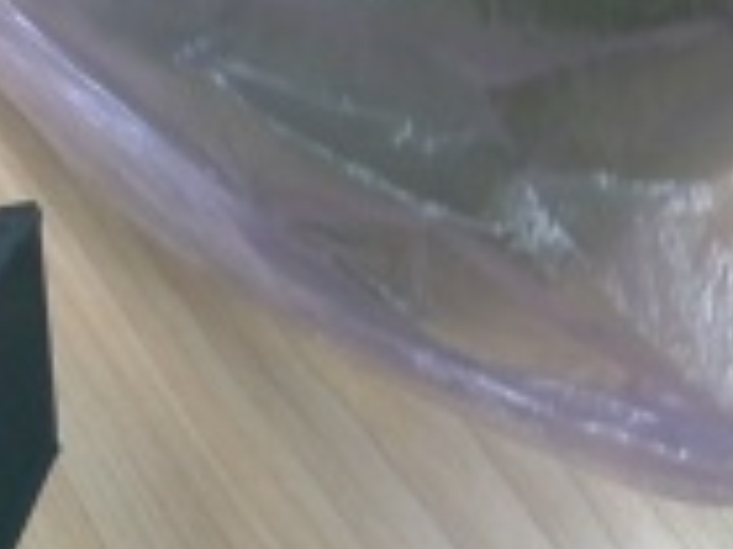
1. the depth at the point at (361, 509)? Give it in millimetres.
Roughly 237 millimetres
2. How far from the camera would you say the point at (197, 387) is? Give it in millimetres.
Roughly 237 millimetres
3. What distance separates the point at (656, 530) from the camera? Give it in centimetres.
Roughly 25.4 centimetres
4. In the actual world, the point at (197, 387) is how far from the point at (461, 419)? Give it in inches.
Roughly 2.3 inches
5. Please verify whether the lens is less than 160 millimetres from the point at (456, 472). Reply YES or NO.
NO
